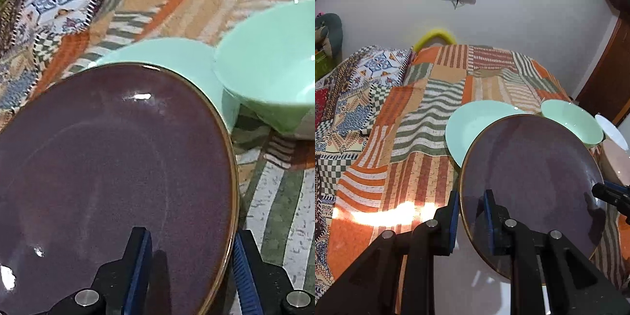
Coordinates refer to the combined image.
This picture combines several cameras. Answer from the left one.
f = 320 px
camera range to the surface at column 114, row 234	15.0 cm.
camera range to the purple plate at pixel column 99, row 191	16.7 cm.
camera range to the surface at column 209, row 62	25.5 cm.
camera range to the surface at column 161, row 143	15.9 cm.
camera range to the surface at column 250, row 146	19.8 cm.
